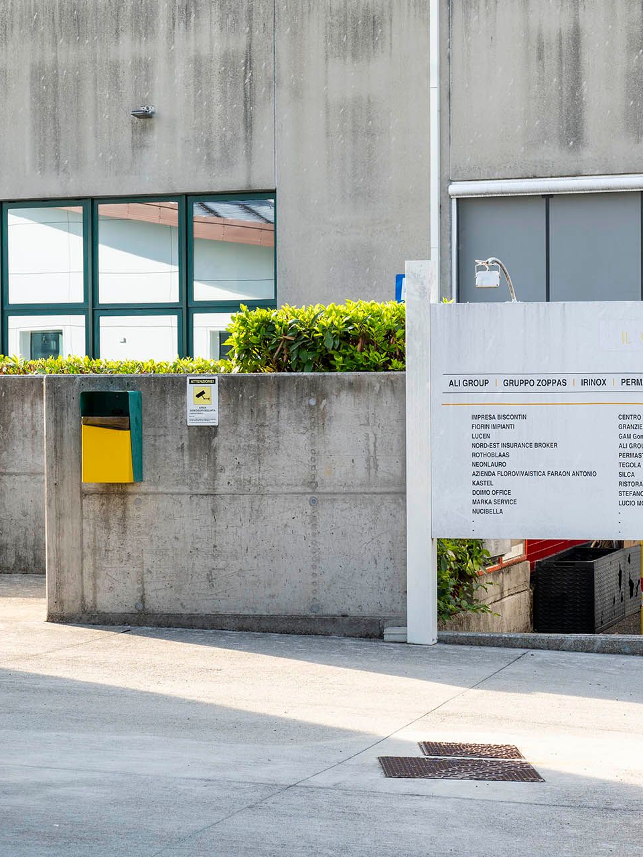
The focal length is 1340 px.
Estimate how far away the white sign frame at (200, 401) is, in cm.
988.3
